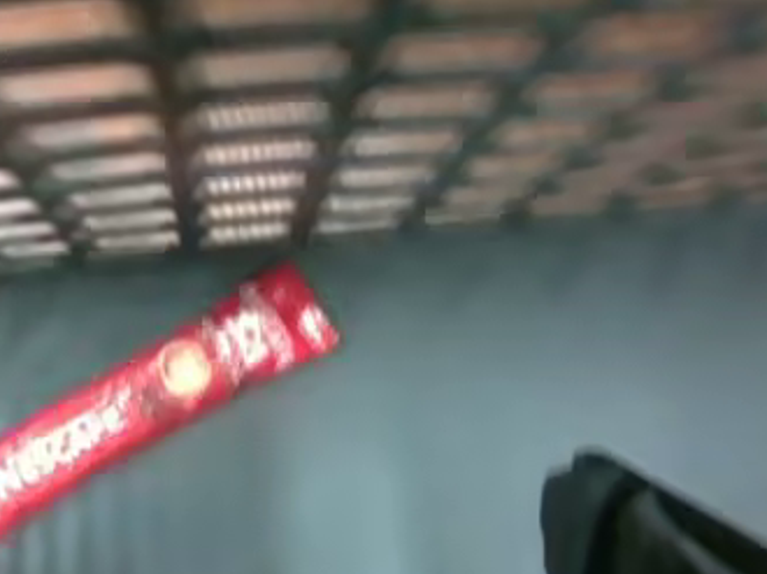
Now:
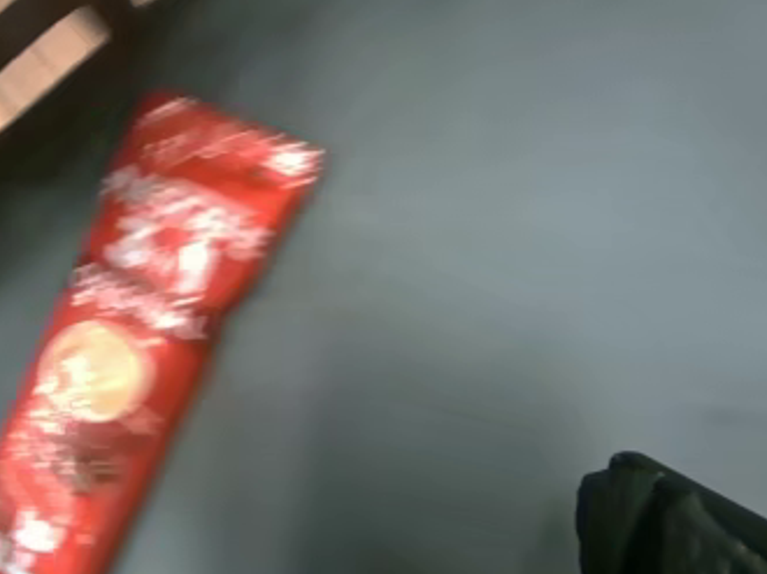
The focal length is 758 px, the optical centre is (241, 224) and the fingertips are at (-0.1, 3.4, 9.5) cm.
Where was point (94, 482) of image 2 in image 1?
[150, 413]
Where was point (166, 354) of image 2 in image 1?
[221, 381]
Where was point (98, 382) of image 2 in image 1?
[182, 375]
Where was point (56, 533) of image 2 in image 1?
[120, 424]
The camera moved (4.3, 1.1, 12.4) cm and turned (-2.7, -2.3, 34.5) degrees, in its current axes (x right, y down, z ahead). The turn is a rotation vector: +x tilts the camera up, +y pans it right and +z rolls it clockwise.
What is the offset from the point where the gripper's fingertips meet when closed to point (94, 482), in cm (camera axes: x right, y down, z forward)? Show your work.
Match in image 1: (150, 413)
Lens distortion: small
Corrected for the turn = (150, 413) rotated by (2.7, 2.3, -34.5) degrees = (291, 387)
Disparity in x = 291 - 94 = 197 px
Pixels from centre = 291 - 241 = 50 px
Depth = (focal length * move right - pixels from centre * move ahead) / disparity = (758 * 4.3 - 50 * 12.4) / 197 = (3259.4 - 620) / 197 = 2639.4 / 197 = 13.4 cm
Right of the camera = (x - centre x) * depth / focal length = (94 - 241) * 13.4 / 758 = -2.6 cm
Down from the camera = (y - centre y) * depth / focal length = (482 - 224) * 13.4 / 758 = 4.6 cm
Offset = (right, down, depth) - fingertips = (-2.6, 4.6, 13.4) - (-0.1, 3.4, 9.5) = (-2.5, 1.2, 3.9) cm
Between the fingers? no
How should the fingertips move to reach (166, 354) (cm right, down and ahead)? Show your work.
Match in image 1: (221, 381)
Lens distortion: small
Corrected for the turn = (221, 381) rotated by (2.7, 2.3, -34.5) degrees = (331, 321)
Disparity in x = 331 - 166 = 165 px
Pixels from centre = 331 - 241 = 90 px
Depth = (focal length * move right - pixels from centre * move ahead) / disparity = (758 * 4.3 - 90 * 12.4) / 165 = (3259.4 - 1116) / 165 = 2143.4 / 165 = 13.0 cm
Right of the camera = (x - centre x) * depth / focal length = (166 - 241) * 13.0 / 758 = -1.3 cm
Down from the camera = (y - centre y) * depth / focal length = (354 - 224) * 13.0 / 758 = 2.2 cm
Offset = (right, down, depth) - fingertips = (-1.3, 2.2, 13.0) - (-0.1, 3.4, 9.5) = (-1.2, -1.2, 3.5) cm
Between the fingers? no
